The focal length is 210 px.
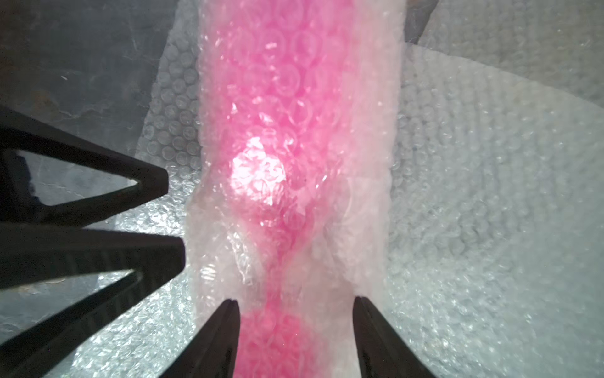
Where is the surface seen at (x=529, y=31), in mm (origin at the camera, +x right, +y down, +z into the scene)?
(167, -105, 151)

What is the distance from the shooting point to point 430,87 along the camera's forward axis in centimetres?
15.2

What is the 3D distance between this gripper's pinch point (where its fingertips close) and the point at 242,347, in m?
0.070

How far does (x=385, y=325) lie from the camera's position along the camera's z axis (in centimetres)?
7.4

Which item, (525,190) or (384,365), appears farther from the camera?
(525,190)

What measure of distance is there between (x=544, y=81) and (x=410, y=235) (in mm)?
139

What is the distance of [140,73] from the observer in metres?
0.165

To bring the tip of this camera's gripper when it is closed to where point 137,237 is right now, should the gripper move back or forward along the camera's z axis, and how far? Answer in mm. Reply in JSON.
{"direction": "back", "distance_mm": 22}

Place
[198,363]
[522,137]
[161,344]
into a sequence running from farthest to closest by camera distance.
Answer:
[161,344] > [522,137] > [198,363]

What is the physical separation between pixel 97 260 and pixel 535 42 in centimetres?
27.3

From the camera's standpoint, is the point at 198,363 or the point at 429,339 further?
the point at 429,339

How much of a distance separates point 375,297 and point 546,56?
7.97 inches

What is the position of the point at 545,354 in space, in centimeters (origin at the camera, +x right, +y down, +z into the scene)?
(18.2, 11.3, 15.4)

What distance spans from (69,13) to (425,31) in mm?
273

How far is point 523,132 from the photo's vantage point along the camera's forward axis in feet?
0.492

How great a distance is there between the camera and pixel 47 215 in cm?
10.6

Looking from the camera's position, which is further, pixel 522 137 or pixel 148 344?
pixel 148 344

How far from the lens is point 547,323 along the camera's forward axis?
15.4 centimetres

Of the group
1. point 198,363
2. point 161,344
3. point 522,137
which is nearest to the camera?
point 198,363

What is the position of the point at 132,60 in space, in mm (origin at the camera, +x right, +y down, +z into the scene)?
(-129, -94, 165)

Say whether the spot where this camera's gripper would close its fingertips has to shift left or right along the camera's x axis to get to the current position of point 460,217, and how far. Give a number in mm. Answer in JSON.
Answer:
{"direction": "right", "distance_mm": 118}

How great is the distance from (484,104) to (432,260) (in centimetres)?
11.1

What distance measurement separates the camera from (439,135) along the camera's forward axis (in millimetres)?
151

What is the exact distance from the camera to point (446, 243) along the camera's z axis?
15.4 cm

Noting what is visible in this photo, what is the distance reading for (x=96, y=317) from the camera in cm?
6.8

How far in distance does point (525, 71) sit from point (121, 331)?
35.8cm

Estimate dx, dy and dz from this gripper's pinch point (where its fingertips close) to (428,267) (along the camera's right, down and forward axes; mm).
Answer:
(97, 4, 61)
